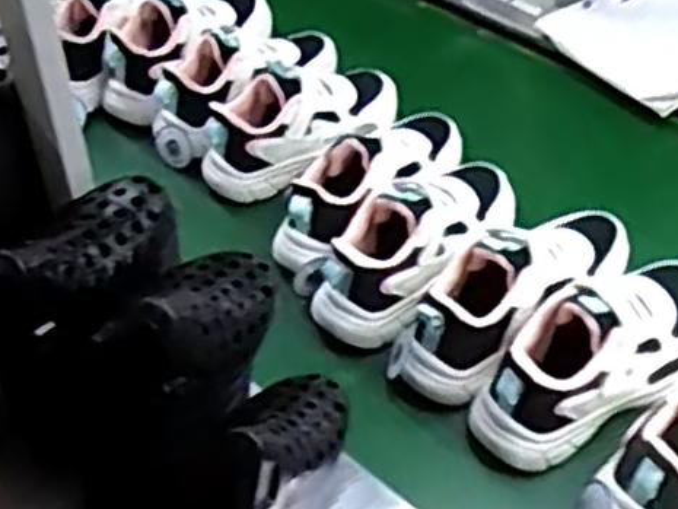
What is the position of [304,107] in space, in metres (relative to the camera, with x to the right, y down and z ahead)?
(-0.035, -0.145, 0.967)

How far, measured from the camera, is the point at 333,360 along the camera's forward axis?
87.8 cm

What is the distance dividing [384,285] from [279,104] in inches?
9.56

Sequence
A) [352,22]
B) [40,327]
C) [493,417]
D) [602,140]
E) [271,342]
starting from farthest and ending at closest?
[352,22]
[602,140]
[271,342]
[493,417]
[40,327]

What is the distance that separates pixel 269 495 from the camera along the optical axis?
589 mm

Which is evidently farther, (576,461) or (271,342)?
(271,342)

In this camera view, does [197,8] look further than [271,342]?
Yes

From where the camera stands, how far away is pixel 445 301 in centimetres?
78.4

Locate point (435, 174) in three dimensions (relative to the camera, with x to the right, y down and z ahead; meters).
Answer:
(0.094, -0.079, 0.968)

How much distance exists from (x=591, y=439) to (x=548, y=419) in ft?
0.22

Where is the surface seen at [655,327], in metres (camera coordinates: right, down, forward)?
(0.251, 0.058, 0.796)

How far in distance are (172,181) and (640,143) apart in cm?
49.4

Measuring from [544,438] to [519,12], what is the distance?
1.872 ft

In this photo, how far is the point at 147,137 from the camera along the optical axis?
1.06 metres

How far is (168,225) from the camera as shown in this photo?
67.5 centimetres

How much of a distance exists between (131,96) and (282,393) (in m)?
0.53

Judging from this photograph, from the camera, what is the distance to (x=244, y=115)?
3.257 feet

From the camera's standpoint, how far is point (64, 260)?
1.995ft

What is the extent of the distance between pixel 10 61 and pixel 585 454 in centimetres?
53.4

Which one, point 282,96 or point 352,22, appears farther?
point 352,22

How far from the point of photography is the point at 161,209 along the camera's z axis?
67.6cm

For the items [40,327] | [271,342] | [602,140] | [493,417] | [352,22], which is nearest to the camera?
[40,327]

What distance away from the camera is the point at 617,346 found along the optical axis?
2.475ft
